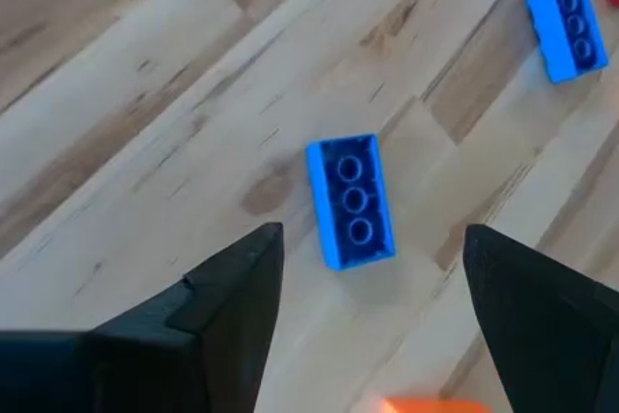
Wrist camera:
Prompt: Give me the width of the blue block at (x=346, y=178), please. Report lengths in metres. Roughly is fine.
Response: Approx. 0.04 metres.

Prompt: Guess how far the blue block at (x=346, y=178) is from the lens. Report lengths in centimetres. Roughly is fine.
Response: Approx. 23 centimetres.

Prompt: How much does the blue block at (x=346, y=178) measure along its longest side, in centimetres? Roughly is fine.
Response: Approx. 6 centimetres.

